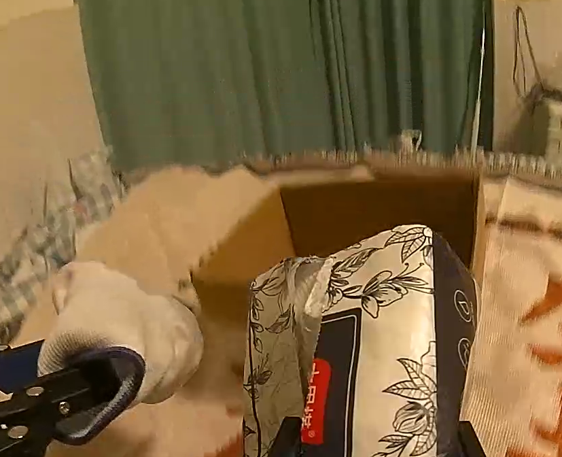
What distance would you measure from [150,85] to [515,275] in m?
1.16

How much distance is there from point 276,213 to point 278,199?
0.02 metres

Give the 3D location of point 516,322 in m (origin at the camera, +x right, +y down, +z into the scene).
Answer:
(0.214, 0.081, 0.333)

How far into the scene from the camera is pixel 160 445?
1.005 ft

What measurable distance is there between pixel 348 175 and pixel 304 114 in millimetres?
1498

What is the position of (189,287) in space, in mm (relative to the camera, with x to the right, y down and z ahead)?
(-118, 71, 526)

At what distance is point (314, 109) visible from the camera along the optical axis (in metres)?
2.19

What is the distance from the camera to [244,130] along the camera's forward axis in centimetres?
166.1

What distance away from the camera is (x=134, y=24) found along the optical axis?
43.36 inches

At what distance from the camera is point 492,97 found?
6.354ft

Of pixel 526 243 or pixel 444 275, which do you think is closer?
pixel 444 275

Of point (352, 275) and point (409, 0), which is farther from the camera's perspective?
point (409, 0)

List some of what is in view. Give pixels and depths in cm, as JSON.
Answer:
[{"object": "floral-printed tissue pack", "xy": [372, 382], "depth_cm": 9.2}]

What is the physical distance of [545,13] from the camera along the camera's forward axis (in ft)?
5.27

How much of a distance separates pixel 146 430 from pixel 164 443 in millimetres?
23

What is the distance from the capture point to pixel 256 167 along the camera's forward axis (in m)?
0.82

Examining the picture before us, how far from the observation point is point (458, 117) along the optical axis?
210.2 centimetres

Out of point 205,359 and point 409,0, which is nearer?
point 205,359
